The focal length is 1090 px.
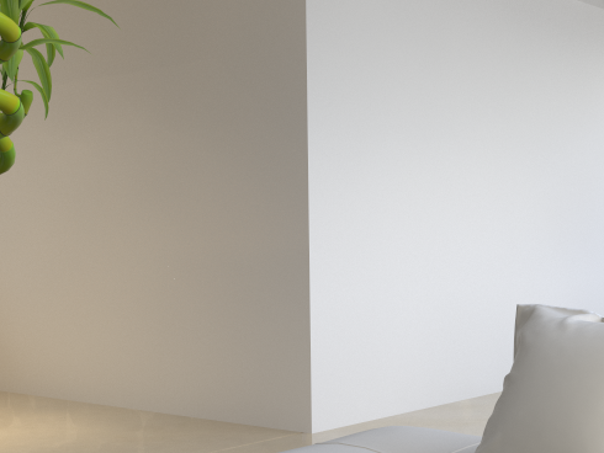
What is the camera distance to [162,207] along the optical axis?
22.4ft

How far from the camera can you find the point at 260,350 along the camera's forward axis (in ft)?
20.6

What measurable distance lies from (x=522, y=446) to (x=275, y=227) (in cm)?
409

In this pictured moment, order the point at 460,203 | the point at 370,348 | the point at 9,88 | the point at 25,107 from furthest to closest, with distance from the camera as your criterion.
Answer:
the point at 9,88
the point at 460,203
the point at 370,348
the point at 25,107

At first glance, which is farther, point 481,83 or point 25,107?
point 481,83

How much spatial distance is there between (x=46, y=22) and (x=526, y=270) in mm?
3825

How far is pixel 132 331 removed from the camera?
6991mm

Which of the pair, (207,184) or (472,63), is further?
(472,63)

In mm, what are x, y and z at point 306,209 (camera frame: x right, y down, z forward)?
(22, -91, 6069)

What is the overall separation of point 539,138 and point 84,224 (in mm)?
3360

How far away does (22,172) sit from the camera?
774cm

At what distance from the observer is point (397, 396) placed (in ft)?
21.9

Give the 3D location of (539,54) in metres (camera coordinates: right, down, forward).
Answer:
(1.73, -1.25, 8.14)

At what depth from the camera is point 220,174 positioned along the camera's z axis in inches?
256

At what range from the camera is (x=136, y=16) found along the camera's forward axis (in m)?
6.96

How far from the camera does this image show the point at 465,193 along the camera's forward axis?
7320mm

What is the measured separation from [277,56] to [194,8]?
0.76 m

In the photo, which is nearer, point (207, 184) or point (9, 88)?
point (207, 184)

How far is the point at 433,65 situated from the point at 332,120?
113 cm

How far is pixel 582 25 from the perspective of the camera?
28.5 ft

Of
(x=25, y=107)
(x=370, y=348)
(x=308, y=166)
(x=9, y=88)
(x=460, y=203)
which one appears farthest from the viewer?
(x=9, y=88)

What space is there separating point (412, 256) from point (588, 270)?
2.47 m

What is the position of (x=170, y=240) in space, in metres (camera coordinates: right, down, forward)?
(-0.82, 0.09, 6.76)
